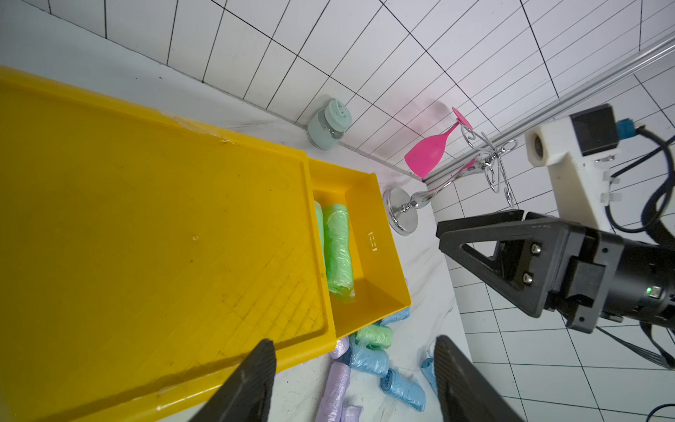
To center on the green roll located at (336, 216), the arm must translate left.
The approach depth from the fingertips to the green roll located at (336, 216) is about 21 cm.
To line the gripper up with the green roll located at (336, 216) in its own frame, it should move 2 cm to the left and 6 cm down.
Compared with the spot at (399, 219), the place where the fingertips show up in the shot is lower.
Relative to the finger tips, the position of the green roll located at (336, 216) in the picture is higher.
